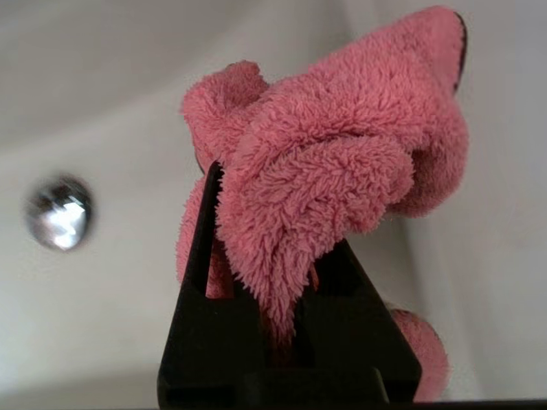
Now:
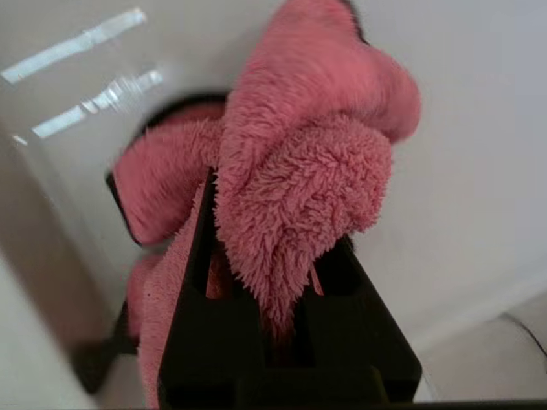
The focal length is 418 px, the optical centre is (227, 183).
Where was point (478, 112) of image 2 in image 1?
out of view
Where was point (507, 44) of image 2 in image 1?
out of view
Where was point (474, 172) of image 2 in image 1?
out of view
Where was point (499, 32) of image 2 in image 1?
out of view
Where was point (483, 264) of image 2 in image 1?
out of view
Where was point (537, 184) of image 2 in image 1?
out of view
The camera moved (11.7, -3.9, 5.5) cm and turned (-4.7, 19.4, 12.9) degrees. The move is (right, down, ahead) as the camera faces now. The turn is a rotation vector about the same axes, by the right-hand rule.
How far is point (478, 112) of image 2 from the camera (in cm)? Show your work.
Match in image 1: out of view, so can't triangulate
Estimated depth: about 22.4 cm
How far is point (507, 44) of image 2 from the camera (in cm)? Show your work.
Match in image 1: out of view, so can't triangulate
Estimated depth: about 21.9 cm
